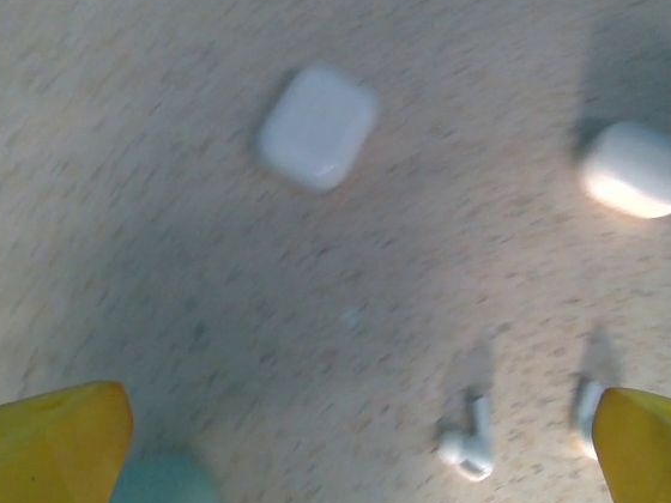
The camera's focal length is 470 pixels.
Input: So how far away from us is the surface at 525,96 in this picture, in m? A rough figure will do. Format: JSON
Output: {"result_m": 0.26}
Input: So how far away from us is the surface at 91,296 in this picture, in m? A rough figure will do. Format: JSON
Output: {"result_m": 0.20}
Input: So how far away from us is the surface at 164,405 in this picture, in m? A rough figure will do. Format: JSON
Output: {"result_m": 0.19}
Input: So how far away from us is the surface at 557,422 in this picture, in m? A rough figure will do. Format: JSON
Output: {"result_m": 0.21}
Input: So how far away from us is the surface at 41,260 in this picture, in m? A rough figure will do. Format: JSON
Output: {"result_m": 0.20}
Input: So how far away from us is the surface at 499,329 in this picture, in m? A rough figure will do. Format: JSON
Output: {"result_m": 0.21}
